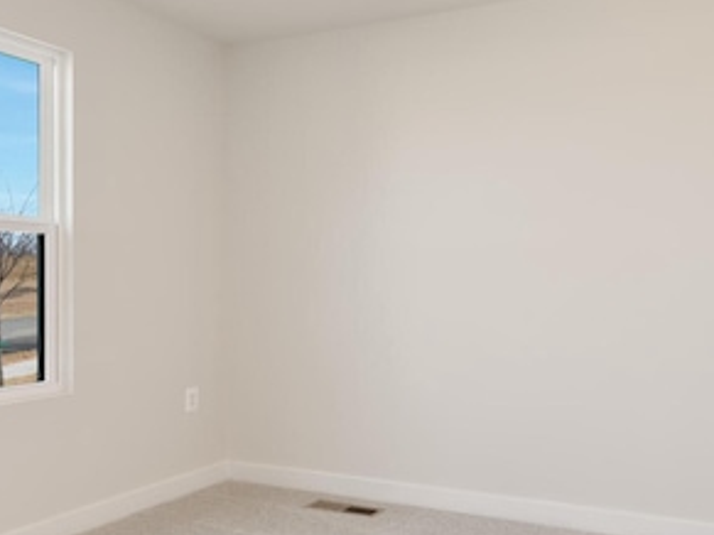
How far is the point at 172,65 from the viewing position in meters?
3.74

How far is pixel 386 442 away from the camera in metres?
3.53

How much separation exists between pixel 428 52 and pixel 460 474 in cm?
206

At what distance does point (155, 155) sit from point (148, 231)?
1.25ft

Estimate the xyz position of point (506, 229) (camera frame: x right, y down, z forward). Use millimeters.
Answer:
(712, -176, 3211)

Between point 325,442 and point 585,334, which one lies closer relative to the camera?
point 585,334

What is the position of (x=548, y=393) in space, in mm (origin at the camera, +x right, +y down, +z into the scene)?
(881, 576, 3090)

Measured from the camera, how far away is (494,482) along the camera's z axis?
323cm

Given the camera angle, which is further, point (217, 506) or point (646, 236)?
point (217, 506)

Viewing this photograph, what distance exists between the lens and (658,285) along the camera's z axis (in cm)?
283

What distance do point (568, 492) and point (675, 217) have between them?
1305 mm

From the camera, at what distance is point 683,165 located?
2.78 metres

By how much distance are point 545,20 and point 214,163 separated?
193 cm

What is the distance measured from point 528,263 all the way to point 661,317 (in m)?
0.63

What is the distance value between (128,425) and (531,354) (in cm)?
194

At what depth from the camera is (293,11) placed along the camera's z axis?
11.4ft

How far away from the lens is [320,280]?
3755 mm

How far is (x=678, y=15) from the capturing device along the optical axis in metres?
2.80

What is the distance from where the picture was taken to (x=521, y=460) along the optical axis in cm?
316

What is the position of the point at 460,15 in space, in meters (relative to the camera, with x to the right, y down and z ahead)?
(0.51, -1.20, 3.34)
